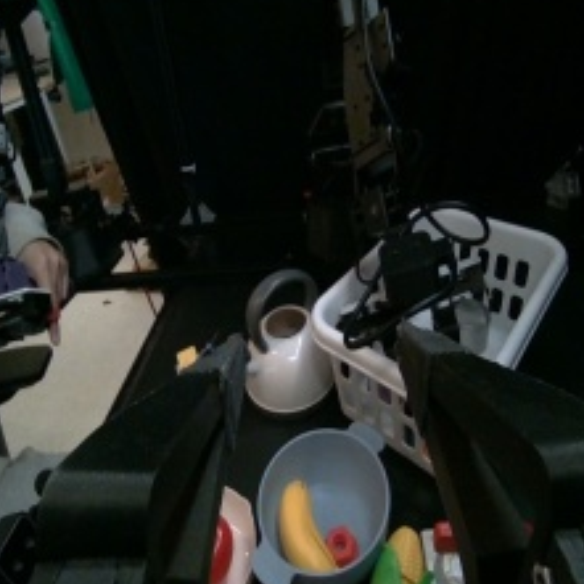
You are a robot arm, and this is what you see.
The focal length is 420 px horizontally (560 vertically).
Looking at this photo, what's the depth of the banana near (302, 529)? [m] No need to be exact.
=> 0.37
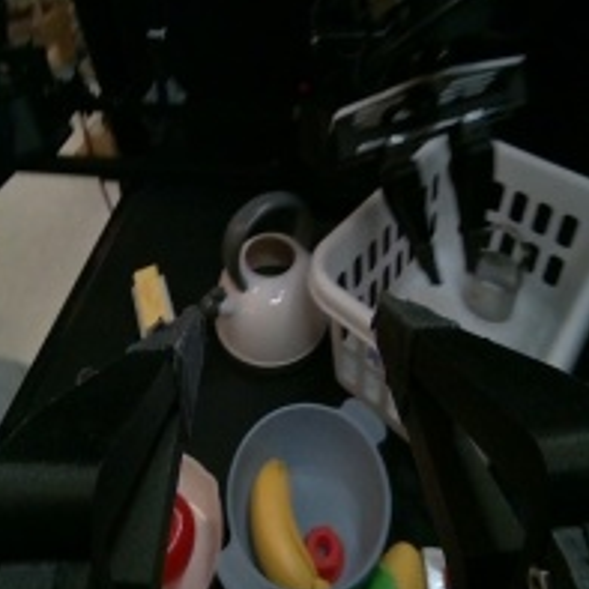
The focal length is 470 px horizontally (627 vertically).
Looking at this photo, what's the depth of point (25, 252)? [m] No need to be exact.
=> 1.63
